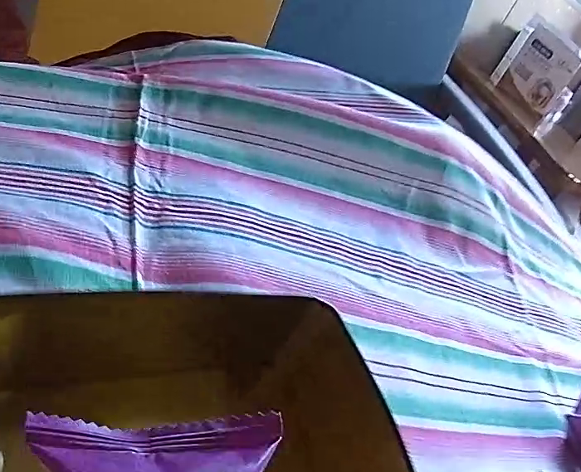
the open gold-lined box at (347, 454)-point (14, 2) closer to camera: open gold-lined box at (347, 454)
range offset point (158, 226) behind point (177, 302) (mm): 102
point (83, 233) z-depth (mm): 244
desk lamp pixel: Not in view
